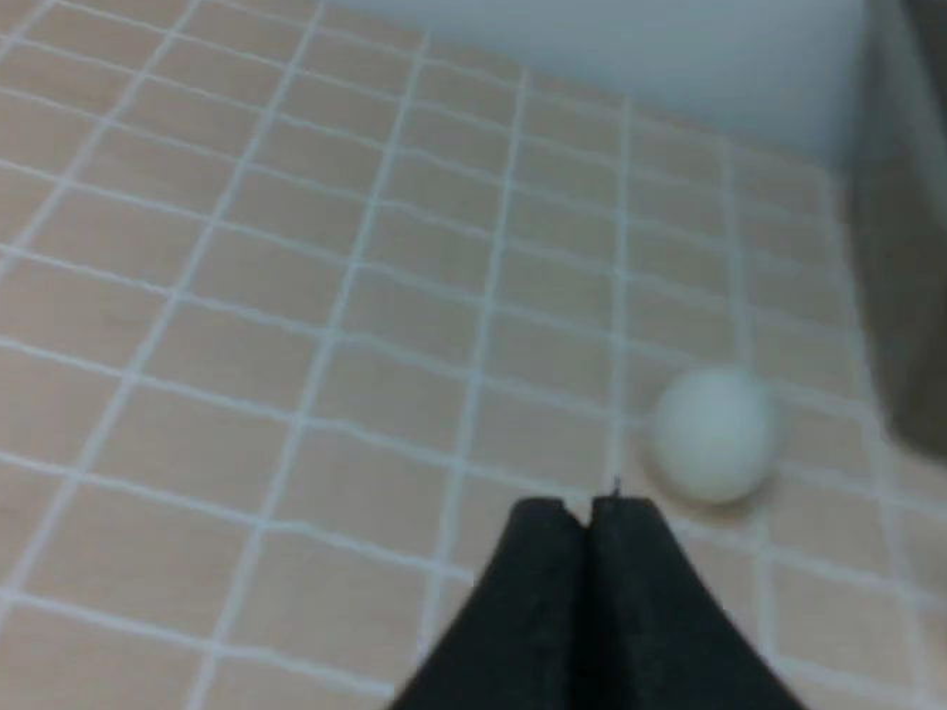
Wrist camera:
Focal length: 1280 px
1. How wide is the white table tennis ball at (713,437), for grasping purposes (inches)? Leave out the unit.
1.5
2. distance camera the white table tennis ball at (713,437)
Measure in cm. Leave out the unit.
36.8
